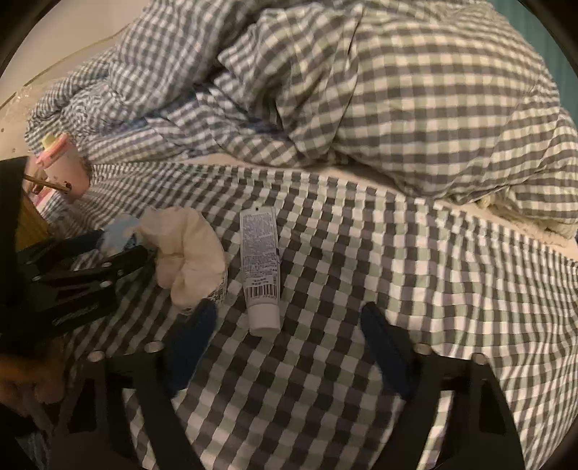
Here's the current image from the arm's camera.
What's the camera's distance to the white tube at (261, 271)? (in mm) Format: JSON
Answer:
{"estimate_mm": 155}
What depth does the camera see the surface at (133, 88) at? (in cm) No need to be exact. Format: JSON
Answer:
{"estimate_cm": 20}
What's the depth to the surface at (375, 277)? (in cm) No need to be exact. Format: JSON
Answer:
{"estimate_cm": 15}
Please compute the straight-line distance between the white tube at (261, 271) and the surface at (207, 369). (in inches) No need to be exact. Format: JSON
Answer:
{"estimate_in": 3}
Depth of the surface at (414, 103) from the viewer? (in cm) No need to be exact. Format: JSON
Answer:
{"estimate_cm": 12}
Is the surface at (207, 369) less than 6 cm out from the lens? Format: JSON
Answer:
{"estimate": false}
